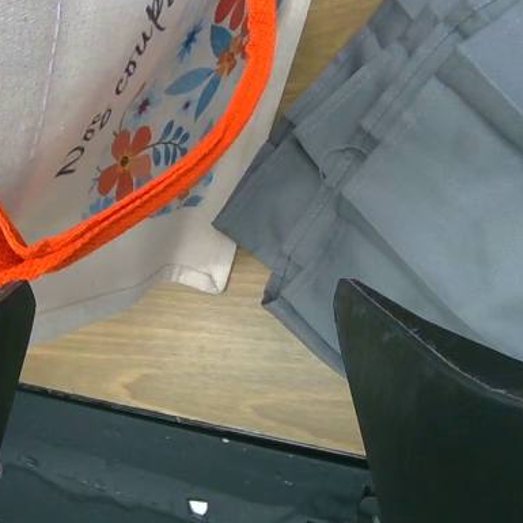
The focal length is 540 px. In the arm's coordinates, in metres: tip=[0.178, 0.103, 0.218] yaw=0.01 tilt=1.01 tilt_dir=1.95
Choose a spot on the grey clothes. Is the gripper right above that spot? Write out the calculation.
Grey clothes: at (469, 152)
Where the gripper would land: (350, 267)
Offset right in the picture: about 0.065 m
Offset up in the picture: about 0.057 m
Picture right, in the arm's axes = (cos(yaw), sin(yaw)) = (cos(0.01), sin(0.01)) = (1.000, 0.010)
Picture up, in the arm's axes = (-sin(yaw), cos(yaw)) = (-0.010, 1.000)
Move = offset right * picture right + offset up * picture up = 0.065 * (1.000, 0.010) + 0.057 * (-0.010, 1.000) = (0.064, 0.058) m
Target = tip + move = (0.178, 0.103) + (0.064, 0.058) = (0.242, 0.161) m
Length of the move = sqrt(0.064^2 + 0.058^2) = 0.086 m
Lined up (within 0.02 m)? 0.086 >= 0.02, so no
